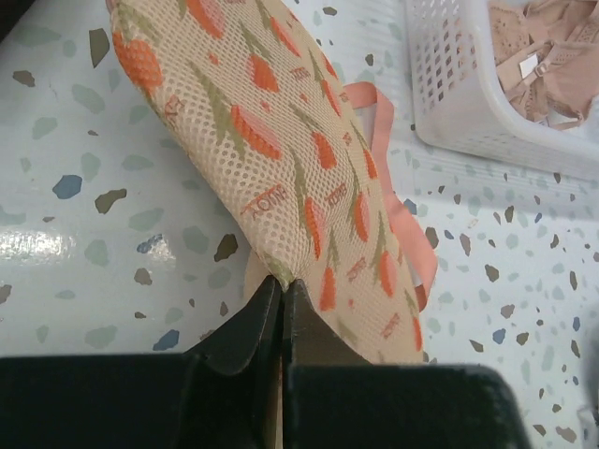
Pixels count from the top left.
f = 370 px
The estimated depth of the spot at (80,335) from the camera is 193 mm.
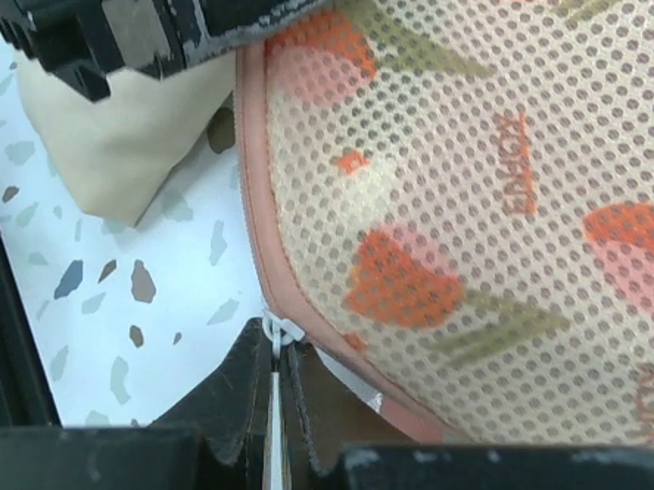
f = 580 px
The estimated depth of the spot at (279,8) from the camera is 109 mm.
